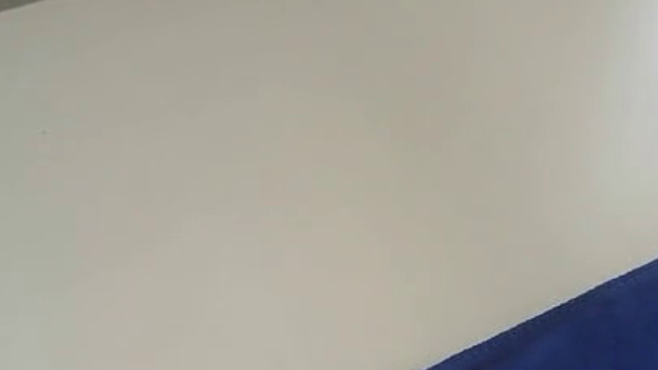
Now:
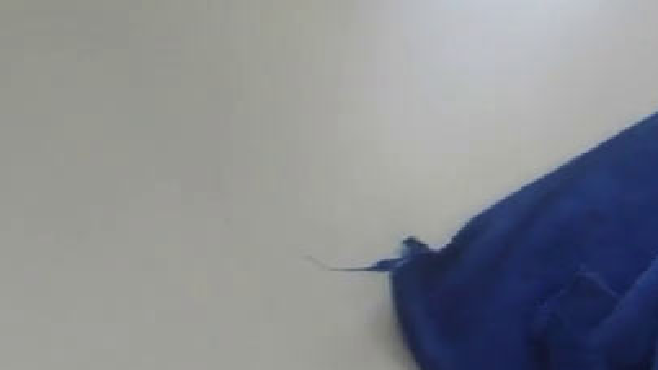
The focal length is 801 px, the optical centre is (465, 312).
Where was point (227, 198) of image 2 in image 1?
[488, 215]
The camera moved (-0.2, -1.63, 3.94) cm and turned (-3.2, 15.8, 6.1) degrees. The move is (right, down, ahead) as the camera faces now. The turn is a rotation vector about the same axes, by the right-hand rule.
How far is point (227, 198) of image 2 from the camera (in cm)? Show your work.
In image 1: (488, 215)
Lens distortion: small
With the camera's turn undone = (488, 215) rotated by (3.2, -15.8, -6.1) degrees = (249, 175)
Parallax in y = 175 - 198 = -23 px
Pixels from centre = 175 - 312 = -137 px
Depth = (focal length * move down - pixels from centre * move ahead) / parallax = (801 * (-1.63) - (-137) * 3.94) / (-23) = (-1305.63 - (-539.78)) / (-23) = -765.85 / (-23) = 33.3 cm
